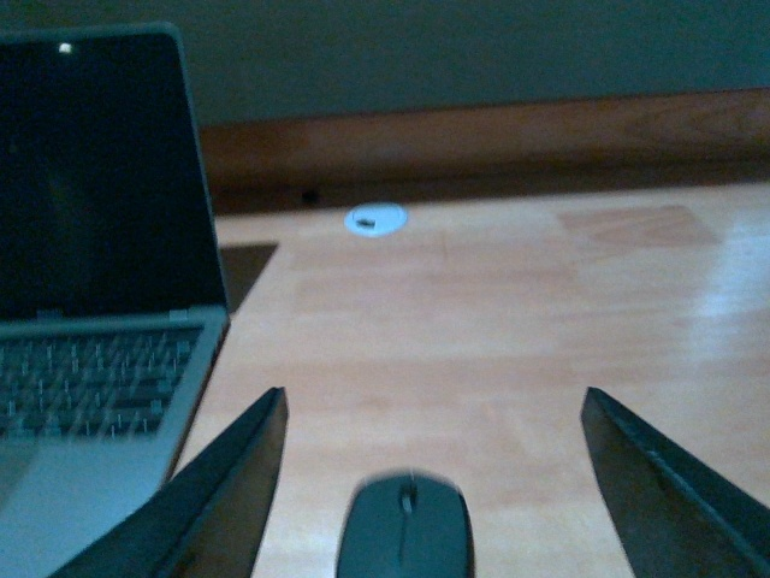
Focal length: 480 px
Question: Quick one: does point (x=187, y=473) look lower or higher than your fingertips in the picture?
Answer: Lower.

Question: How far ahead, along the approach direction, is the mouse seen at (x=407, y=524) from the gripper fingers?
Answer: About 6.1 cm.

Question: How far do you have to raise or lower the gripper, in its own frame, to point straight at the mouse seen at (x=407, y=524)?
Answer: Down: 13.1 cm.

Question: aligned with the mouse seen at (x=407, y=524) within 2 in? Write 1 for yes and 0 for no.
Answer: 0

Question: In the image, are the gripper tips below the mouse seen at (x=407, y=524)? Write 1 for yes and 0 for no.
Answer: 0.

